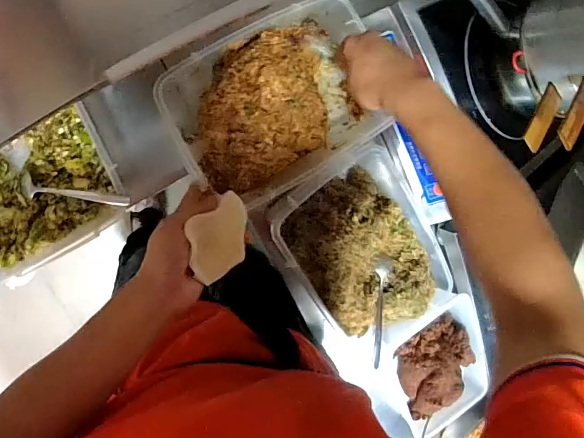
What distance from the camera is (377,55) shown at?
1.407ft

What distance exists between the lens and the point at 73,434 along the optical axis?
32.4cm

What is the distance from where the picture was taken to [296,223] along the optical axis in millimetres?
648

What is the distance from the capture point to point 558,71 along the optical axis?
518mm

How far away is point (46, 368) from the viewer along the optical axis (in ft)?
1.177

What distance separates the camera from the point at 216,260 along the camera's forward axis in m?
0.500

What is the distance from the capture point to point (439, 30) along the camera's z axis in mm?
587

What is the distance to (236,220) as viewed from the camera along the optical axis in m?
0.492

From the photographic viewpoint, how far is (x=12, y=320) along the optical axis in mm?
1256

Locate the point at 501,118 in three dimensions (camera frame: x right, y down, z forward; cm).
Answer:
(34.0, -15.0, 63.3)
